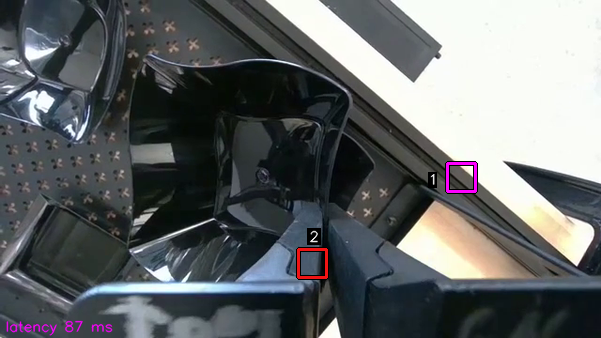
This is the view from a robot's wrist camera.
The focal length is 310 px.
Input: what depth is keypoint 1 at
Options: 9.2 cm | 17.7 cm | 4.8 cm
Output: 17.7 cm
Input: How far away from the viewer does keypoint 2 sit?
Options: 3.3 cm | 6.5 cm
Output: 6.5 cm
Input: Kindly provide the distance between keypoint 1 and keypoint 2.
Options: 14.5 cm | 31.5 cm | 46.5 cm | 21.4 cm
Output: 14.5 cm
